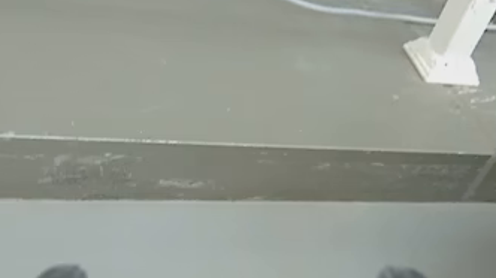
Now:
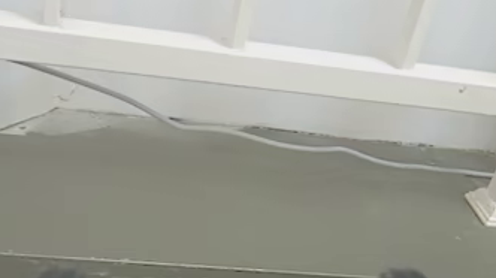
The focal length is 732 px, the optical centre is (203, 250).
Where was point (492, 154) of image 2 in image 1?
out of view
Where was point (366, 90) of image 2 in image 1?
out of view
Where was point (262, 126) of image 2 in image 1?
out of view
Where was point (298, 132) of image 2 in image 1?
out of view
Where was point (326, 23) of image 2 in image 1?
out of view
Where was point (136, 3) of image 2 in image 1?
out of view
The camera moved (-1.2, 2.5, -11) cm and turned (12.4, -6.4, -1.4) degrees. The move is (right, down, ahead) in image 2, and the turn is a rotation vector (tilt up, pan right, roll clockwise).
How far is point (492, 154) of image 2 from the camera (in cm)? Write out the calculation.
In image 1: out of view, so can't triangulate
Estimated depth ≈ 109.5 cm
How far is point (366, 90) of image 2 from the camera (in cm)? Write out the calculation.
In image 1: out of view, so can't triangulate
Estimated depth ≈ 80.8 cm
